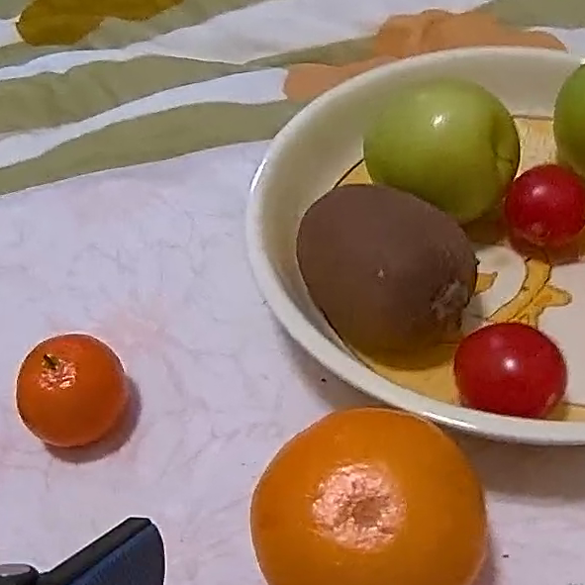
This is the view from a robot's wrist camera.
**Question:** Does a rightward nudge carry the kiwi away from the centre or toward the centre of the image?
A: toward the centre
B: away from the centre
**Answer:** B: away from the centre

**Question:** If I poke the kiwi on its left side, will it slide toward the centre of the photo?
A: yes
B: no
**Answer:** B: no

